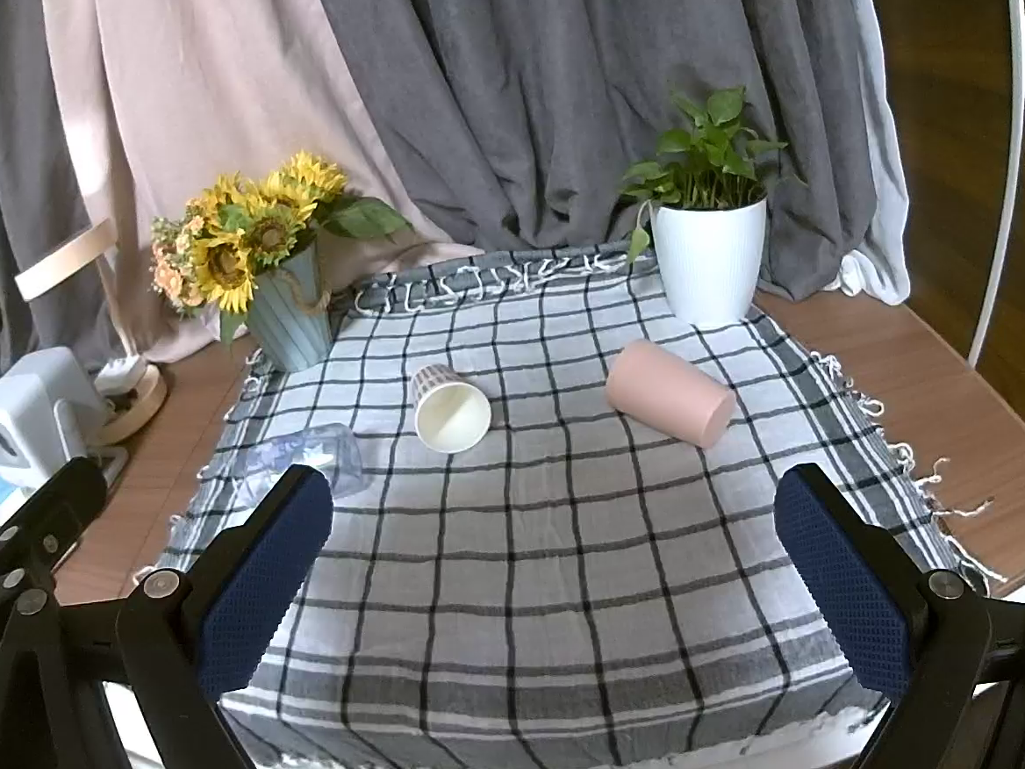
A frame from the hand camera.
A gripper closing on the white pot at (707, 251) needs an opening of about 11.9 cm.
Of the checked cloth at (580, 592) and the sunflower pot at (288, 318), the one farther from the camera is the sunflower pot.
